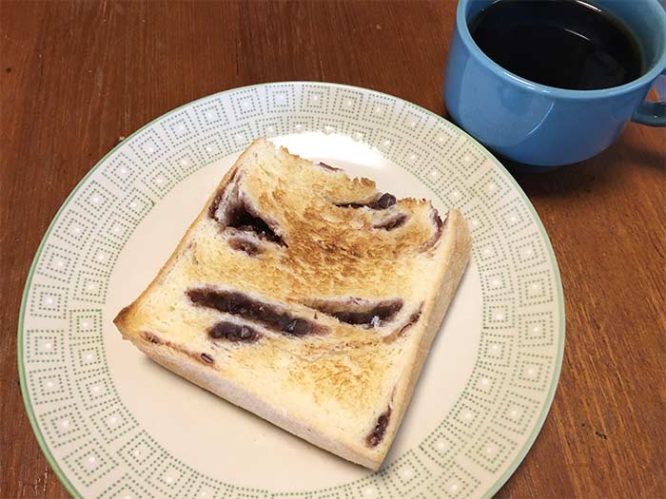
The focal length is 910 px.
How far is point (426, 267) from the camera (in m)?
0.342
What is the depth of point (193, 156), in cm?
38.6
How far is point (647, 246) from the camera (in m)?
0.384
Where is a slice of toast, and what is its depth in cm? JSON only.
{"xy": [305, 298], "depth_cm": 33.6}
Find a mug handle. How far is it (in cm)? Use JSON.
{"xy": [651, 112], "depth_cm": 38.0}
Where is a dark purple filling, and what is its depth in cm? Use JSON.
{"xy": [254, 311], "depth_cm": 33.4}
